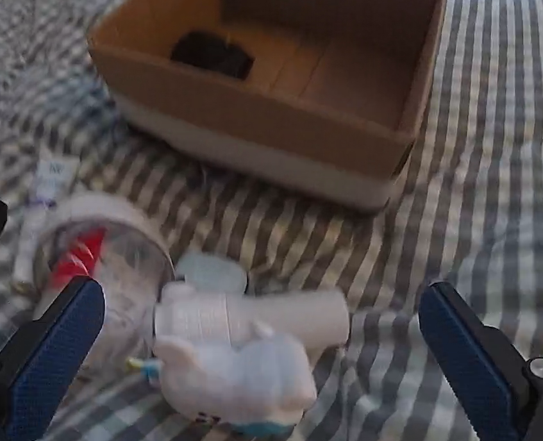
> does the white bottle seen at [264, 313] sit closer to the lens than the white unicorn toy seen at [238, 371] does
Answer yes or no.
no
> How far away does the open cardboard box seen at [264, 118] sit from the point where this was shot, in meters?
0.22 meters
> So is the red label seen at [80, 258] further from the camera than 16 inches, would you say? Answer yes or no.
no
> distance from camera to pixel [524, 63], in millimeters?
309 millimeters
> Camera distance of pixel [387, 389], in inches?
7 inches
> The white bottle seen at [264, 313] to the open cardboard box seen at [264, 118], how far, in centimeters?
11 centimeters
